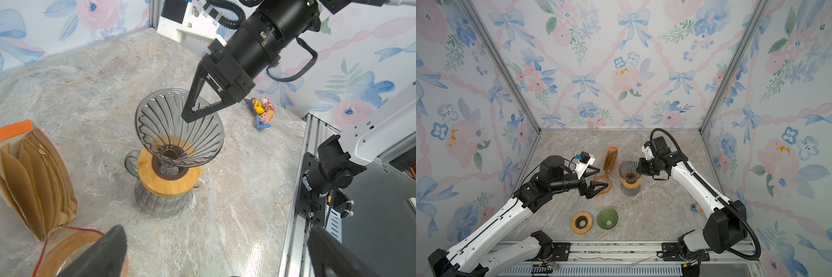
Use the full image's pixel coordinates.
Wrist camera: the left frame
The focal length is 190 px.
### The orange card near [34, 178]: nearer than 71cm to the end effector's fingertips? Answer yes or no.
Yes

